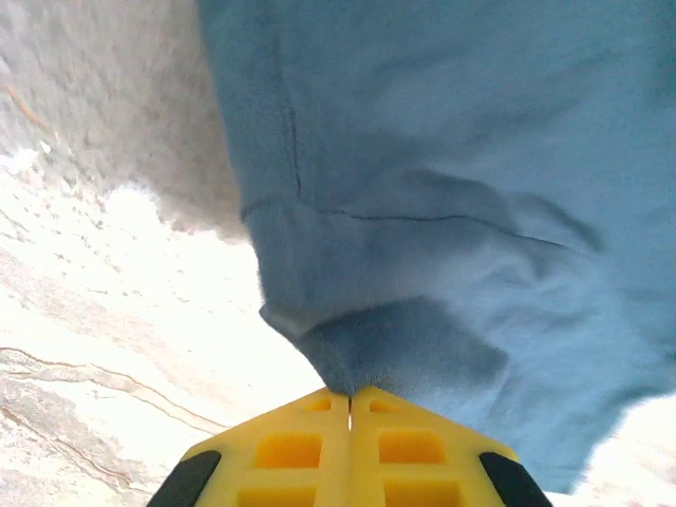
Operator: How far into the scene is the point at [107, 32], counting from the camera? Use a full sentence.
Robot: The estimated depth of the point at [107, 32] from the camera is 8.9 centimetres.
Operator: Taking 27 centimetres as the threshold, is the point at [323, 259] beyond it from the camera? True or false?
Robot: false
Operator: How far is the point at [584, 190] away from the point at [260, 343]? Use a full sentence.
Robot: The segment joining the point at [584, 190] and the point at [260, 343] has a length of 11.9 centimetres.
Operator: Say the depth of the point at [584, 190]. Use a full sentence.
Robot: The scene depth at the point at [584, 190] is 13.6 centimetres.
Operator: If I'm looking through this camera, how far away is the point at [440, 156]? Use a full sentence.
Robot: Looking through the camera, the point at [440, 156] is about 11.8 centimetres away.
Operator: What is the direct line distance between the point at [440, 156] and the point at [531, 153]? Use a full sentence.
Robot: Taking depth into account, the point at [440, 156] and the point at [531, 153] are 3.0 centimetres apart.
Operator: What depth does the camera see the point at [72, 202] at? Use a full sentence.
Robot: In camera coordinates, the point at [72, 202] has a depth of 10.3 centimetres.
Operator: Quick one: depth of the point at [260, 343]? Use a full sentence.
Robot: From the viewpoint of this photo, the point at [260, 343] is 13.8 centimetres away.
